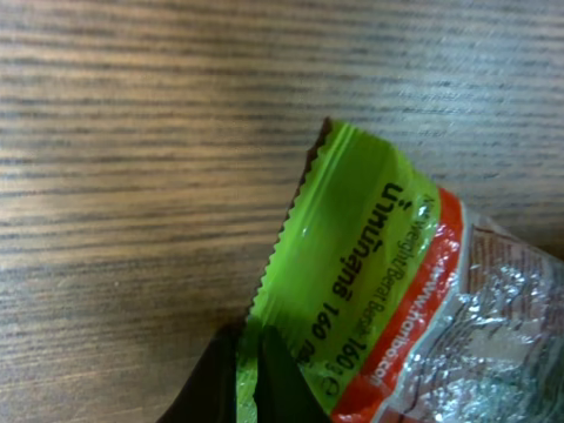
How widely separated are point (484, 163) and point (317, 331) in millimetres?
60

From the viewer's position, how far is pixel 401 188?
83 millimetres

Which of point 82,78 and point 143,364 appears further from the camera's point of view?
point 143,364

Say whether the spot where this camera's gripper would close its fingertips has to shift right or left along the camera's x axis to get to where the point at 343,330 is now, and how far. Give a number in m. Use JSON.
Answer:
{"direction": "right", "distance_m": 0.023}

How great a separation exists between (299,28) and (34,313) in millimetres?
79

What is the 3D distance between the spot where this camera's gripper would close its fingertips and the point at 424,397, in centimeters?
4.6

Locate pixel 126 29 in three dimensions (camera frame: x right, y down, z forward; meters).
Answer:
(-0.027, -0.031, 0.063)

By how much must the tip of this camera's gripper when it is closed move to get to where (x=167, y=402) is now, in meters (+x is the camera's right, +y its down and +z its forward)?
(-0.021, 0.017, 0.004)

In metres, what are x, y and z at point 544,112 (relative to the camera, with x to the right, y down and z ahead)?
(0.065, -0.025, 0.101)

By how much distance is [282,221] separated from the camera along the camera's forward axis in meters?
0.088

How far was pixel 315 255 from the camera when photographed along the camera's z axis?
87 millimetres

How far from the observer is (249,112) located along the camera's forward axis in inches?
2.97

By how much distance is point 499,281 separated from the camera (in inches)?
3.83

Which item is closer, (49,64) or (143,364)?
(49,64)

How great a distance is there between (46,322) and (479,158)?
0.359 ft

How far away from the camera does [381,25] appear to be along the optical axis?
0.078 meters

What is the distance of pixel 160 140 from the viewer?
72 mm

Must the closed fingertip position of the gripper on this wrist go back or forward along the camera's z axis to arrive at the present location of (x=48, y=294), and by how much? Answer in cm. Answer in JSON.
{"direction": "back", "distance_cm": 1.9}

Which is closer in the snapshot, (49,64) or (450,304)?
(49,64)

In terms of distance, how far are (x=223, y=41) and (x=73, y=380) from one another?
8.3 cm

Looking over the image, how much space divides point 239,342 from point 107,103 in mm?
64

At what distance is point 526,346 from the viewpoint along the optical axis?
0.105 meters

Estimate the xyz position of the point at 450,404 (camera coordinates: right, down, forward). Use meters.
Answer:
(0.043, 0.050, 0.101)

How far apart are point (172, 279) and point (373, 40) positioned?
0.216 ft

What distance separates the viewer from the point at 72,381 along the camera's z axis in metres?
0.087
